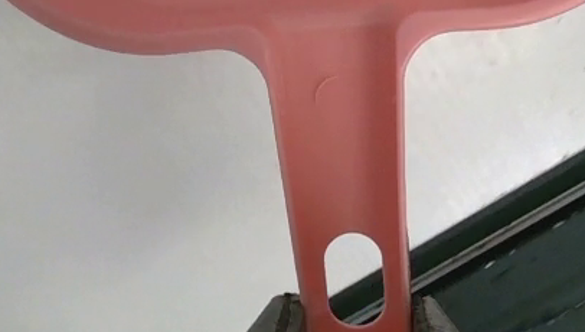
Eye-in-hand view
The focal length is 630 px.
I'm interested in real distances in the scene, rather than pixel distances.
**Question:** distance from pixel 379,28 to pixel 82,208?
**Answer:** 22.4 cm

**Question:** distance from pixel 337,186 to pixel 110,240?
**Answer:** 21.4 cm

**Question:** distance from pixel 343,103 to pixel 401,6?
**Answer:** 2.0 cm

